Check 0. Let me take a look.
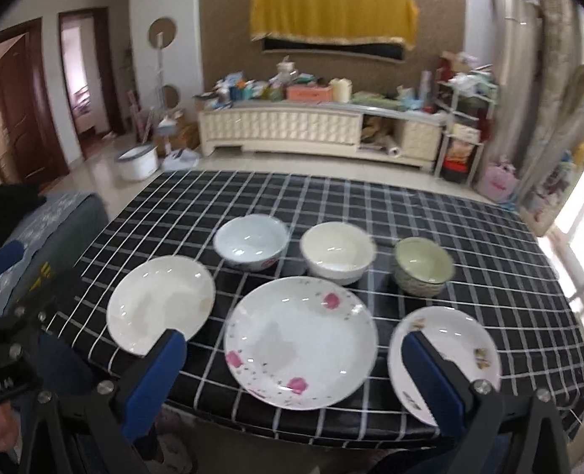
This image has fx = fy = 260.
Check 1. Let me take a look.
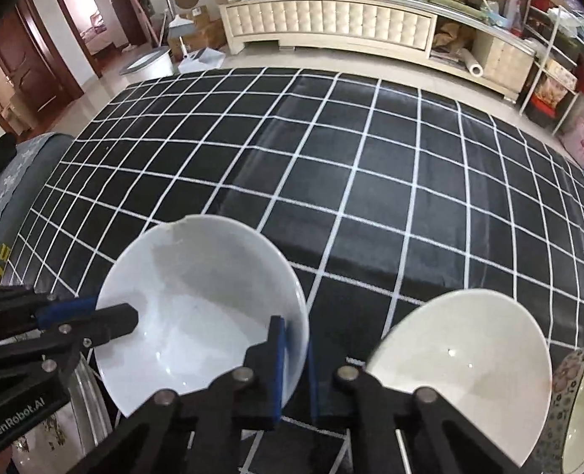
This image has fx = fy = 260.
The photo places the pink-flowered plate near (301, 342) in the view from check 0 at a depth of 318 mm.
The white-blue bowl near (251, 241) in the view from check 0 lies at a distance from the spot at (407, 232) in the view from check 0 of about 316 mm.
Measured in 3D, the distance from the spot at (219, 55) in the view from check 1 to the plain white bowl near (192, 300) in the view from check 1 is 1665 mm.
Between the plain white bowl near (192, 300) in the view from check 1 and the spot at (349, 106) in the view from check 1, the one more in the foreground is the plain white bowl near (192, 300) in the view from check 1.
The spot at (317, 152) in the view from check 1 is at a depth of 214 mm.
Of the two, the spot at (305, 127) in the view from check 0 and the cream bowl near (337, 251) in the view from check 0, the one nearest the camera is the cream bowl near (337, 251) in the view from check 0.
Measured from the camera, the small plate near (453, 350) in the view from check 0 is 291 mm away.
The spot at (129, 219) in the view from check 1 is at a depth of 205 mm.
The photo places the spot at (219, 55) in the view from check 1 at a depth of 1263 mm.
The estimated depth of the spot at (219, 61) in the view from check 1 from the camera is 1248 mm.
